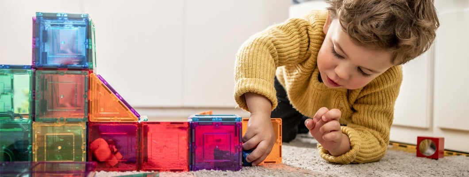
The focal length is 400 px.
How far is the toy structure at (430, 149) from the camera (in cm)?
94.4
